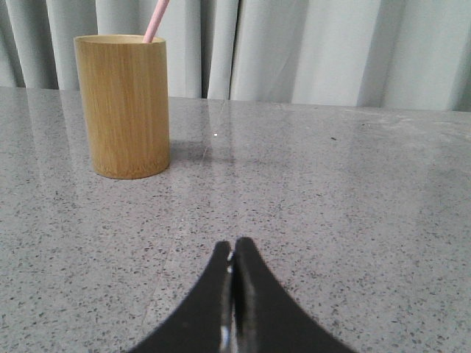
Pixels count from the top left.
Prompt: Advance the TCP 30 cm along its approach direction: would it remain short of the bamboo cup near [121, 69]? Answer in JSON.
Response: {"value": false}

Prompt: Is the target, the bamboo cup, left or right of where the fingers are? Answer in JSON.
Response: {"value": "left"}

